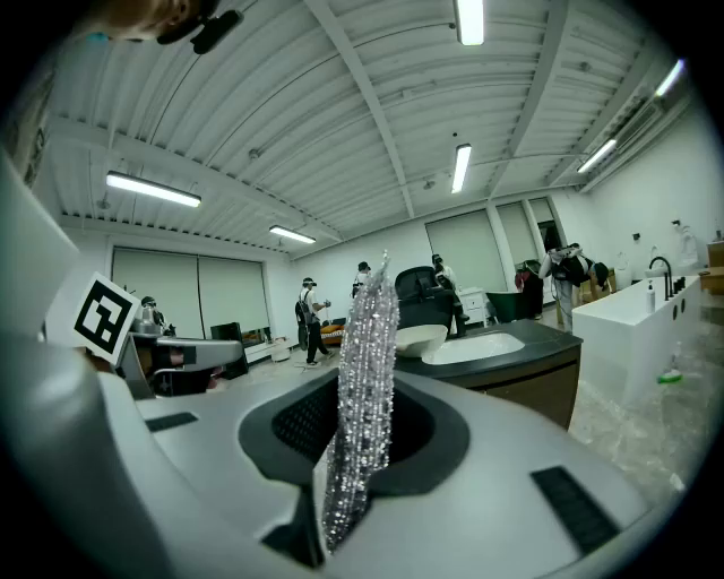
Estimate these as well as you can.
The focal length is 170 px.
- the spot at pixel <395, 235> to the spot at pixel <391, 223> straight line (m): 0.33
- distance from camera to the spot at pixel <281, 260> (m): 4.80
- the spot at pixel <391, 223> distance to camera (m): 3.99
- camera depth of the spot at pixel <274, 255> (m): 4.59
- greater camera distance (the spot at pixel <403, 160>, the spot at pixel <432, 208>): spot at pixel <432, 208>
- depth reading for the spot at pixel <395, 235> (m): 4.14
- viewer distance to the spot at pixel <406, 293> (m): 1.07
